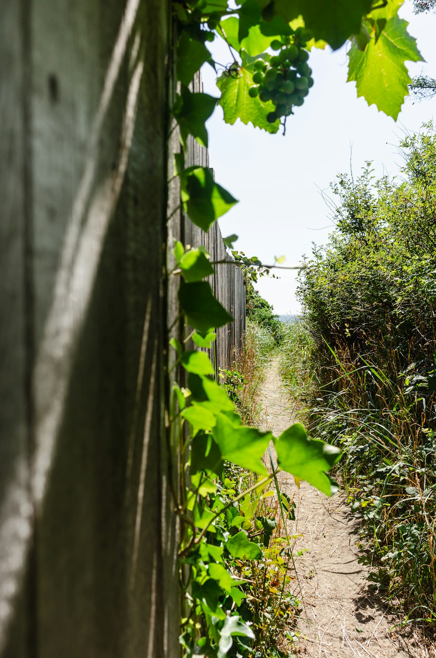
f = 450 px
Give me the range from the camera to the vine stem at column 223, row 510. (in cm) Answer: 55.7cm
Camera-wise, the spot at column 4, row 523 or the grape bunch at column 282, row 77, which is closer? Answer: the spot at column 4, row 523
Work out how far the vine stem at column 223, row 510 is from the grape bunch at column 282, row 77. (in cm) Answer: 57.5cm
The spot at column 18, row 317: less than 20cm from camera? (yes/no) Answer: no
